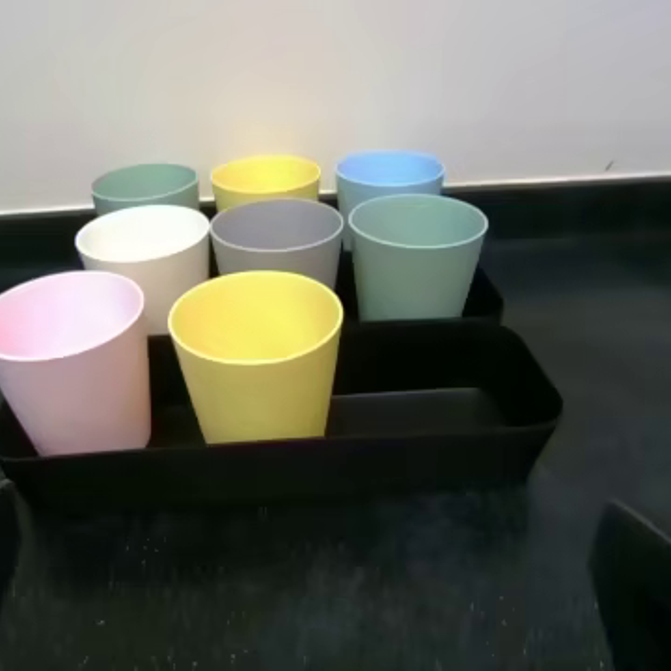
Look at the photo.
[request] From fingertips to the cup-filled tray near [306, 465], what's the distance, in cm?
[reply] It measures 17.5 centimetres.
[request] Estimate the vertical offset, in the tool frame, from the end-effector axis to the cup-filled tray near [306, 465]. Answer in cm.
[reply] Move 9.7 centimetres down.
